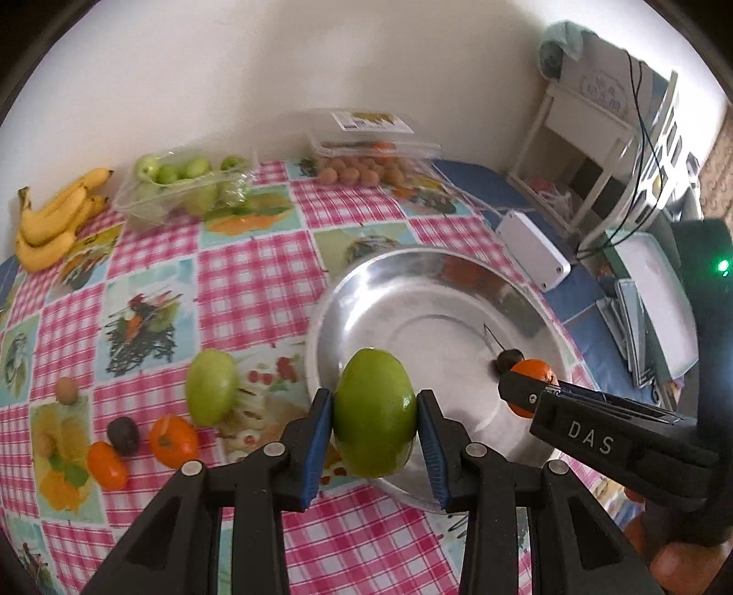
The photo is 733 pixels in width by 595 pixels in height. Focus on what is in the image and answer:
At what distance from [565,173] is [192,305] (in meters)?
0.958

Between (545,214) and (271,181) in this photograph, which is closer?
(271,181)

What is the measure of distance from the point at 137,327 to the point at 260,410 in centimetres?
14.8

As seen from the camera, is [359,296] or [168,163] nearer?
[359,296]

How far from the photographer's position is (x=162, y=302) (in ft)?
0.697

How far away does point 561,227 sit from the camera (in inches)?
18.20

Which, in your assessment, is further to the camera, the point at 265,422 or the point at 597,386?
the point at 597,386

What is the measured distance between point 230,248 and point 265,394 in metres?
0.161

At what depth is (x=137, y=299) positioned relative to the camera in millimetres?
206

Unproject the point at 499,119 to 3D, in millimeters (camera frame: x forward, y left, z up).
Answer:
(437, -271, 430)

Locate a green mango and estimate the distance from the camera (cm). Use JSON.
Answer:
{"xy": [375, 411], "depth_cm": 10.5}

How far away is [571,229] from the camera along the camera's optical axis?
456mm

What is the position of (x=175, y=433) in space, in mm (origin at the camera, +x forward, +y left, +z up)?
(136, 124, -70)

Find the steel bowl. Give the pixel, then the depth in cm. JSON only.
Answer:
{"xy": [412, 292], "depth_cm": 26.8}

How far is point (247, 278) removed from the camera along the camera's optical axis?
244 millimetres

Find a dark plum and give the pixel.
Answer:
(123, 434)

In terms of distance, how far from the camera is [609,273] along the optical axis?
0.370m

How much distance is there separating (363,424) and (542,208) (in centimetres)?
60.3

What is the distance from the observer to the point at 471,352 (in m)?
0.248

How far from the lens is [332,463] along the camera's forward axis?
176 millimetres

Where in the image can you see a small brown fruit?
[67, 390]
